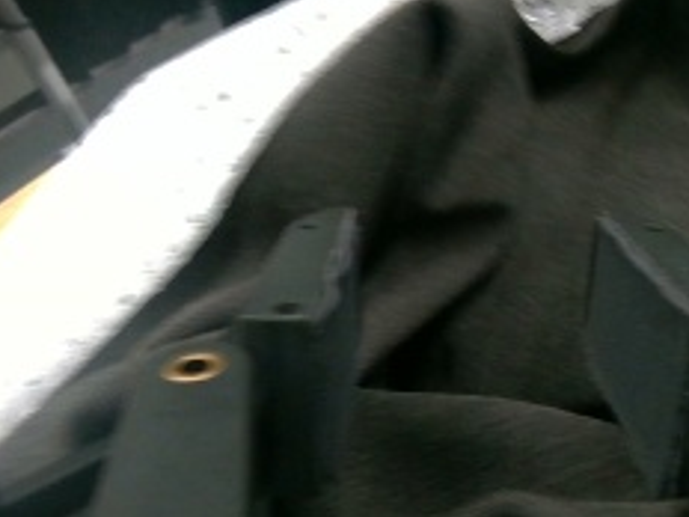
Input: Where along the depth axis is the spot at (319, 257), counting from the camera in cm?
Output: 9.6
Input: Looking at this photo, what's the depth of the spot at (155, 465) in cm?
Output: 6.2
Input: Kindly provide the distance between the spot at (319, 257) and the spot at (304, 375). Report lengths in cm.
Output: 2.2
